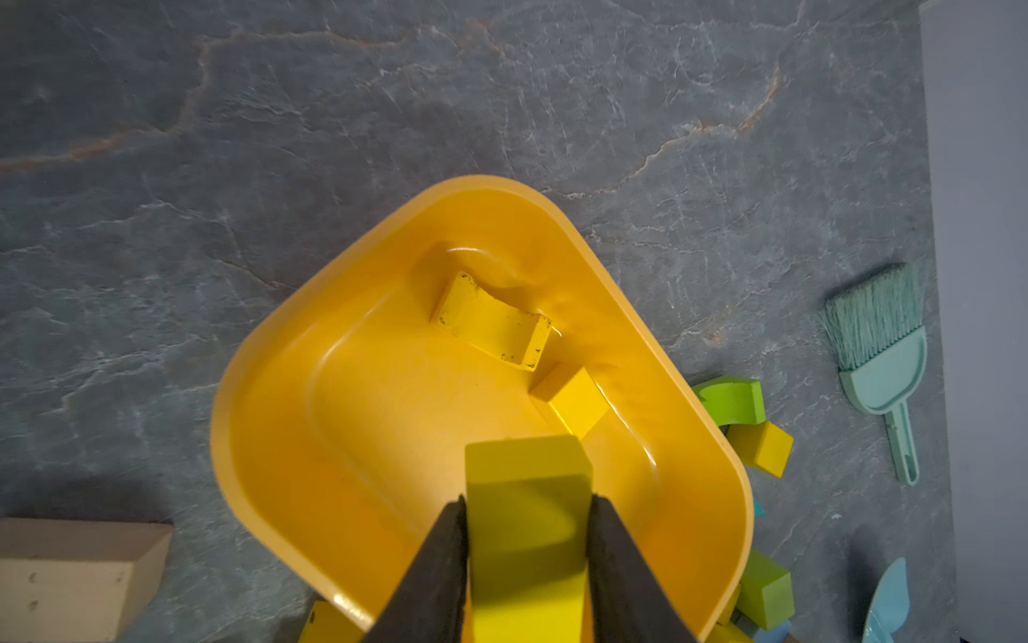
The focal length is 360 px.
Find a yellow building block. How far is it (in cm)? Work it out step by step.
Pixel: (530, 478)
Opposite edges: (469, 538), (585, 538)
Apparent span = 585 - 469 = 116 px
Physical span ~ 2.7 cm
Depth = focal length * physical span / apparent span = 360 * 2.7 / 116 = 8.4 cm
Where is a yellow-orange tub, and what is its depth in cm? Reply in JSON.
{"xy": [355, 400], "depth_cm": 18.9}
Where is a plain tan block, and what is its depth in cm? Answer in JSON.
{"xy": [115, 568], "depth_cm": 13.8}
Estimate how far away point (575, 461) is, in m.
0.083
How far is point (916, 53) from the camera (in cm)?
37.2
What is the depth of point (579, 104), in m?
0.240
